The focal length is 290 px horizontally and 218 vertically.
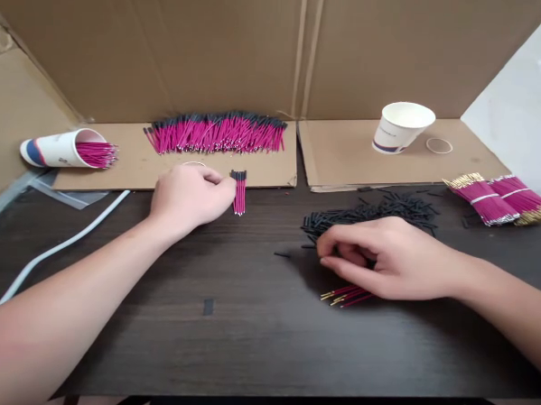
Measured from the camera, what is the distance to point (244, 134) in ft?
1.531

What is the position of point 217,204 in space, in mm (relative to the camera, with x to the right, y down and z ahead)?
(-63, 3, 341)

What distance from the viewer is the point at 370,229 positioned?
0.269 m

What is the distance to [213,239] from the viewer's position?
1.221 feet

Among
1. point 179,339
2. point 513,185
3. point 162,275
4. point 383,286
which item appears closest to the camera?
point 383,286

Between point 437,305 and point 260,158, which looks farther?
point 260,158

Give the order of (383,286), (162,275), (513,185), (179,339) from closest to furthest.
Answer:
(383,286) < (179,339) < (162,275) < (513,185)

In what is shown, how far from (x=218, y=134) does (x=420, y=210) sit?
344 mm

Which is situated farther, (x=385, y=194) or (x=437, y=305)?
(x=385, y=194)

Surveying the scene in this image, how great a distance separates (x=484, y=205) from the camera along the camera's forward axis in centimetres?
38.5

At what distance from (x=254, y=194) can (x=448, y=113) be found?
16.51 inches

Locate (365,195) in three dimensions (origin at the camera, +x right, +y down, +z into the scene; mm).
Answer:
(143, -14, 426)

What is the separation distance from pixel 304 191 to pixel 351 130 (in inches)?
7.80

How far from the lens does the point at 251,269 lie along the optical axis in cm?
34.4

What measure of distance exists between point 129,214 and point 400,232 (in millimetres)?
348

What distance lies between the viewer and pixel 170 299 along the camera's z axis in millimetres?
321

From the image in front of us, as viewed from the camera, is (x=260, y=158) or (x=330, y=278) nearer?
(x=330, y=278)

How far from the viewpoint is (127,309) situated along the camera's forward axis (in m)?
0.317

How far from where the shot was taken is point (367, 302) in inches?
12.48

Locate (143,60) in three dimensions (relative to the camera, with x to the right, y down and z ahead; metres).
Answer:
(-0.183, -0.270, 0.406)

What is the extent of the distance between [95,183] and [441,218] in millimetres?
506

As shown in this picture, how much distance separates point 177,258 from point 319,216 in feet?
0.640

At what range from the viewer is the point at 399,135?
1.376 feet
